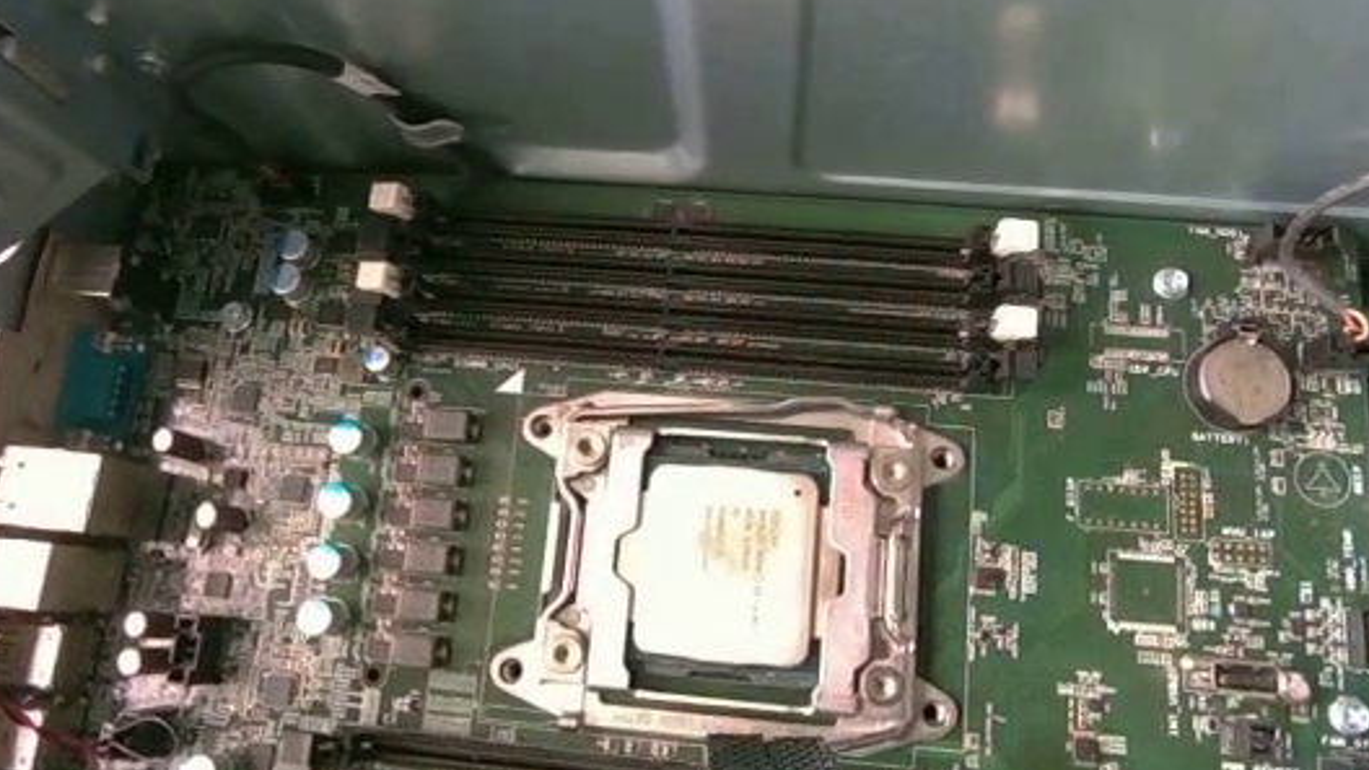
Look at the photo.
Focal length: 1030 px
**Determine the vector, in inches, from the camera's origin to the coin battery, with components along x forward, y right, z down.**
(9.1, 4.9, 0.3)

